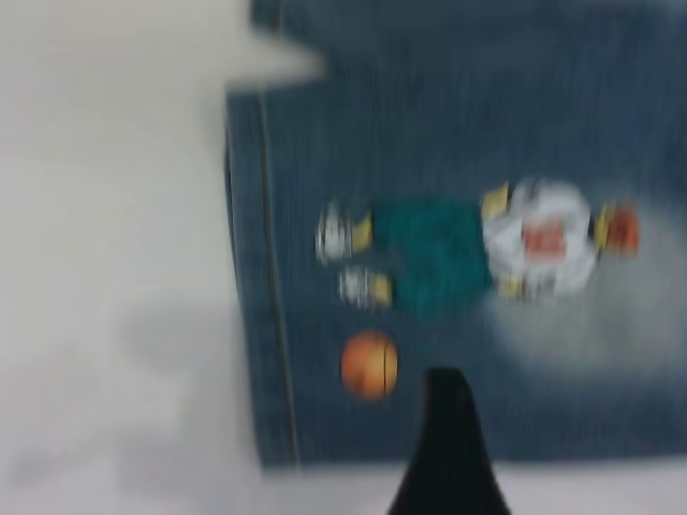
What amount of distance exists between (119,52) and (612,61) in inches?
9.84

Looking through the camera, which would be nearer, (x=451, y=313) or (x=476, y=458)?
(x=476, y=458)

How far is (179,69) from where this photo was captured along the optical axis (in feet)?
1.06

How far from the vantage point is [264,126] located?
0.32 m

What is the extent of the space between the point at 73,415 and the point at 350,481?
0.405 feet

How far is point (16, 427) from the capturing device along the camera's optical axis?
27.7 centimetres

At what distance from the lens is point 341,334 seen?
308 millimetres

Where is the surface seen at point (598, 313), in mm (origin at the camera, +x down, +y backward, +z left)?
(25, -336, -126)

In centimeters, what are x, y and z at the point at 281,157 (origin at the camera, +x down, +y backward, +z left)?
(-5.2, -31.8, 3.3)

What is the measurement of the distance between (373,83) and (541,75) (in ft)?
0.29

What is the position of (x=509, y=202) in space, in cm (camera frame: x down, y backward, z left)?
(-3.2, -33.6, -8.1)

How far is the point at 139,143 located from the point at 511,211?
0.19m

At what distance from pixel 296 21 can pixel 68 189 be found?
0.456ft

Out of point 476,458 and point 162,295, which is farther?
point 162,295

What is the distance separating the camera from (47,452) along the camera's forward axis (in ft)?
0.91

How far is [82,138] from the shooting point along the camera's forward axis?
308 millimetres

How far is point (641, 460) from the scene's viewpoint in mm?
326

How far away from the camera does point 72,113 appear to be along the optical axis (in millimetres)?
309

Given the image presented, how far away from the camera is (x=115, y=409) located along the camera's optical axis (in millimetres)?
286

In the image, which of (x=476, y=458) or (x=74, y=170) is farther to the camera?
(x=74, y=170)

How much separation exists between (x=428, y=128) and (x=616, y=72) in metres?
0.11
